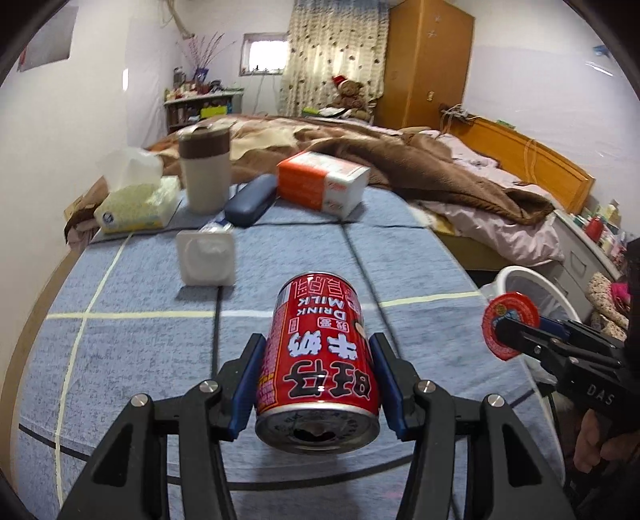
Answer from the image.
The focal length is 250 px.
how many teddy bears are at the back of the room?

just one

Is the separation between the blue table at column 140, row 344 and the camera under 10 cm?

No

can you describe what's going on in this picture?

a black gripper is reaching toward a drink can on a table with a blue cloth, with a few other household things behind it. past the table is a bedroom with a bed under a brown blanket, a wooden wardrobe and a patterned curtain by a small window.

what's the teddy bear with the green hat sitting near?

the bear's hat is actually red, and it's sitting near the curtain and the wooden wardrobe.

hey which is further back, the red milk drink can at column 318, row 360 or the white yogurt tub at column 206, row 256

The white yogurt tub

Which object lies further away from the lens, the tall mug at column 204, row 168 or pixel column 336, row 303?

The tall mug at column 204, row 168

